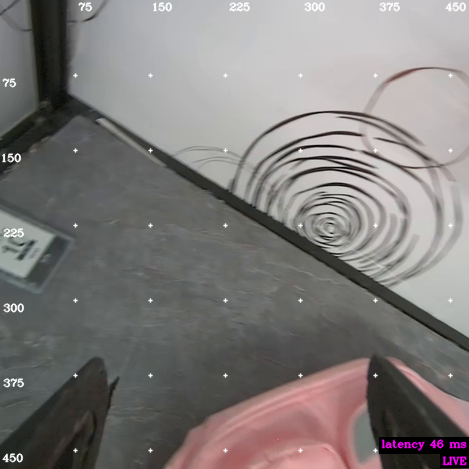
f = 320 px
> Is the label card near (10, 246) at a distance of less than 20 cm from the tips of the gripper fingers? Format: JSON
{"answer": false}
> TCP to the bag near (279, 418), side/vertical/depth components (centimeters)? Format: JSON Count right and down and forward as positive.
{"right_cm": 3.6, "down_cm": 19.1, "forward_cm": 9.6}
